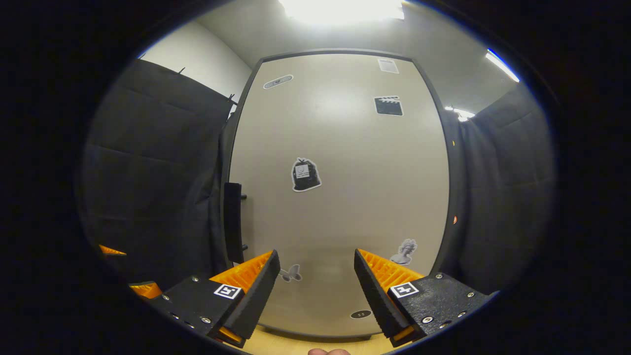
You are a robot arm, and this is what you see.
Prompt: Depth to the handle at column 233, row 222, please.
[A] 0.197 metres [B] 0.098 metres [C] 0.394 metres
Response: [A] 0.197 metres

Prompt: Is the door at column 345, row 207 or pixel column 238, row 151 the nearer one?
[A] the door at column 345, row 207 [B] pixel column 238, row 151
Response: [A] the door at column 345, row 207

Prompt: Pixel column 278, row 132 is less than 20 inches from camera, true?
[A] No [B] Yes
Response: [B] Yes

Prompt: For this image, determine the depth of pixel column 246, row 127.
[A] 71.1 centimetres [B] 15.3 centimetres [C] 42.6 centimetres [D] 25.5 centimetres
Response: [D] 25.5 centimetres

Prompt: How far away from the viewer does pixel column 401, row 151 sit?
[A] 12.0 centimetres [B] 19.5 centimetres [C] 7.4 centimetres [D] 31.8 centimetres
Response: [B] 19.5 centimetres

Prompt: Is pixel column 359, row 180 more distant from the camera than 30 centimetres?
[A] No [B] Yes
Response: [A] No

